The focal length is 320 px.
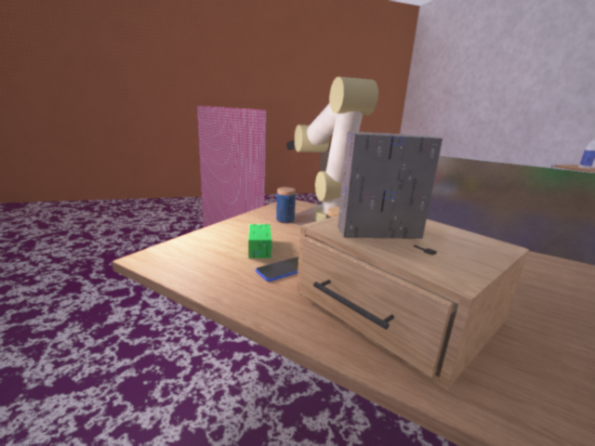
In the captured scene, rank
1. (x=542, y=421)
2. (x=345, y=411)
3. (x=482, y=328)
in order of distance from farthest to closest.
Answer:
(x=345, y=411) > (x=482, y=328) > (x=542, y=421)

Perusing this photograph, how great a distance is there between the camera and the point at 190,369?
4.859 ft

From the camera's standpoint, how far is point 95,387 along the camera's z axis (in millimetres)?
1360

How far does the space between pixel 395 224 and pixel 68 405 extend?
1.47 meters

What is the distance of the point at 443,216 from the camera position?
4.841 ft

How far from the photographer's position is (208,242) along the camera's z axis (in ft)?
3.20

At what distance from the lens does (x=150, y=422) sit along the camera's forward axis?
4.030ft

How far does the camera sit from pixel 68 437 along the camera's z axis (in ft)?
3.80

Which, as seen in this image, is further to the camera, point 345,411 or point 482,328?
point 345,411

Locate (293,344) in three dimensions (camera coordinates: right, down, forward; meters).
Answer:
(-0.008, 0.219, 0.578)

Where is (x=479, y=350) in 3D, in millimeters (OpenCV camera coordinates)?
(330, 232, 582)

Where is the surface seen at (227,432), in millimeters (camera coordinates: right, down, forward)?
(-264, 790, 1206)

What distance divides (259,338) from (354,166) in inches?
14.47

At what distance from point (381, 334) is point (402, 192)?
0.26 m

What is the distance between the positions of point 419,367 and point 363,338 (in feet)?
0.38

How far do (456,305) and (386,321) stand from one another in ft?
0.37

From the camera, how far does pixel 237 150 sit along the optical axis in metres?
2.56

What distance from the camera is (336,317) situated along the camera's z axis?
0.66 m

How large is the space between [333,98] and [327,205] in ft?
1.22

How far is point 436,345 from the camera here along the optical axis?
1.585ft

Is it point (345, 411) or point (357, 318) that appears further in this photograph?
point (345, 411)

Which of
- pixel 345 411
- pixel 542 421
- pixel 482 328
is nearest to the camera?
pixel 542 421

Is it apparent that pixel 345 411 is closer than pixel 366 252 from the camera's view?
No
